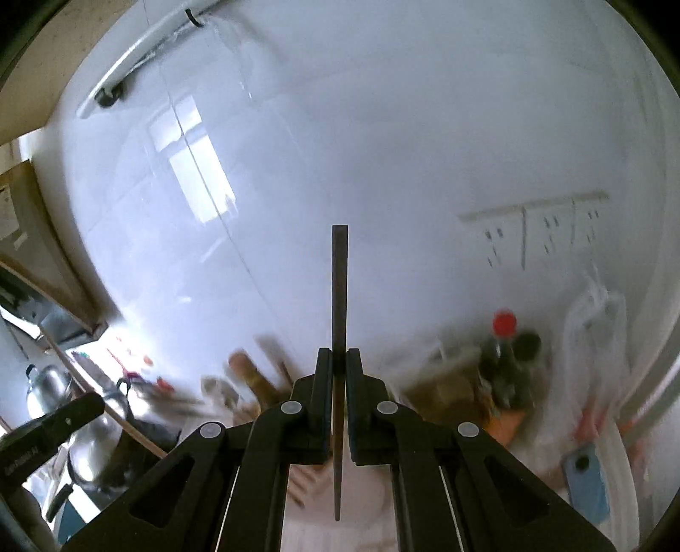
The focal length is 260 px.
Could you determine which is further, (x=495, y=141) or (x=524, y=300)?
(x=524, y=300)

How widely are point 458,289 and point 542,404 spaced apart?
230 millimetres

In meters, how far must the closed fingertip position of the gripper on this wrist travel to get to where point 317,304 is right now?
0.229

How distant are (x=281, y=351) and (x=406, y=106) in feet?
1.272

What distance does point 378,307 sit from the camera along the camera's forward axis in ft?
1.147

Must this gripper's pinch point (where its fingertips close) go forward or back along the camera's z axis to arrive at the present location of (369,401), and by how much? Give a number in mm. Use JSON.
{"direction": "back", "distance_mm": 45}

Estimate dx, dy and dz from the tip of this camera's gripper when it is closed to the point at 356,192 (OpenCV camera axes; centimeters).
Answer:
(1.8, -13.9, 14.0)

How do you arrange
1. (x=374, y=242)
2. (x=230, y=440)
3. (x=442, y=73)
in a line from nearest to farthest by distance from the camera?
(x=230, y=440)
(x=442, y=73)
(x=374, y=242)

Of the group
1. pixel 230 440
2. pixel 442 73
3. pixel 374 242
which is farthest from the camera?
pixel 374 242

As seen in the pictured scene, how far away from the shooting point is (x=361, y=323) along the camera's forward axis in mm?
366

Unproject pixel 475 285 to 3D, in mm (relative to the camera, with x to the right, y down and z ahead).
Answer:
(182, -4, 314)

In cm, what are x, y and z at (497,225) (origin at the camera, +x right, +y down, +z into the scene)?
(19.0, -7.5, 26.6)

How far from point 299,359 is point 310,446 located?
36.7 centimetres

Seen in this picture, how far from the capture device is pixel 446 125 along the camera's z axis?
0.216m

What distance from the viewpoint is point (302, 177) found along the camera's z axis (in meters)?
0.264

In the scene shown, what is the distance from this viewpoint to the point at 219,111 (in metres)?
0.222

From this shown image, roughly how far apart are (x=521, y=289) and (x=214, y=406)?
0.544 meters

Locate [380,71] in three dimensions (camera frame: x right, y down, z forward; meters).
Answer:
(0.042, -0.217, 0.192)

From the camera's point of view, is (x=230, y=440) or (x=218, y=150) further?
(x=218, y=150)

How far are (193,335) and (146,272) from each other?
144 millimetres

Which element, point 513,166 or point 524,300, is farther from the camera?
point 524,300

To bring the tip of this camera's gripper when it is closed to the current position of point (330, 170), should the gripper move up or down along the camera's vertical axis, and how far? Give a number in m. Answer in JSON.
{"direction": "up", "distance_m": 0.160}

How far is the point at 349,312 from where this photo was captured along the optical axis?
35.7 cm

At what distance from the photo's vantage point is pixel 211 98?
21.2 cm

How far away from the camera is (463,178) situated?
24.5cm

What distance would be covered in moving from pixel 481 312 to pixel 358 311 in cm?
18.0

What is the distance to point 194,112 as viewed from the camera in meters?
0.221
